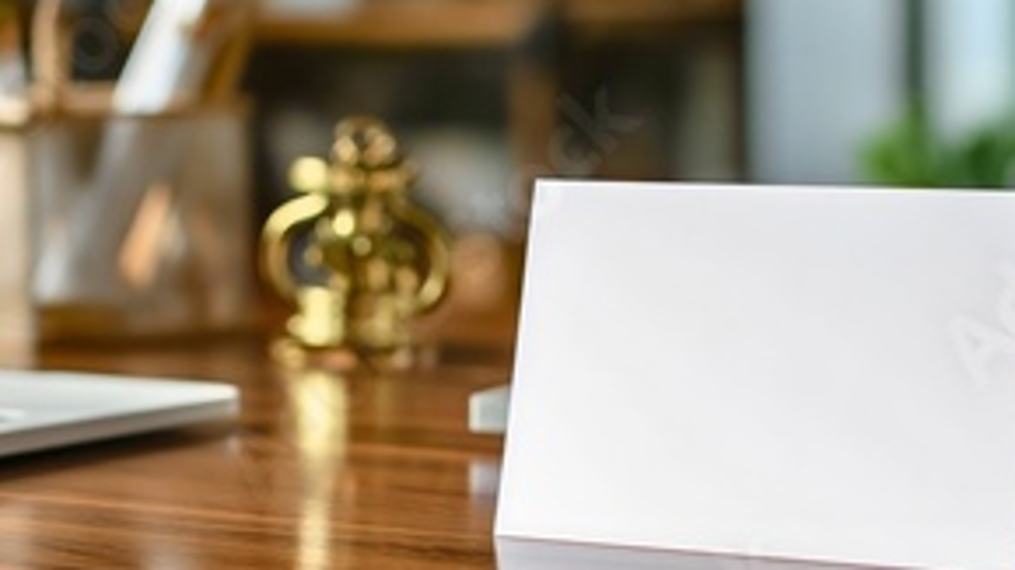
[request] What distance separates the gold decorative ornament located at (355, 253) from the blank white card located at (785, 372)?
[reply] 0.48m
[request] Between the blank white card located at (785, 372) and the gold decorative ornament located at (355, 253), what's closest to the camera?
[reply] the blank white card
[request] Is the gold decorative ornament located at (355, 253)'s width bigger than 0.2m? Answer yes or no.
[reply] no
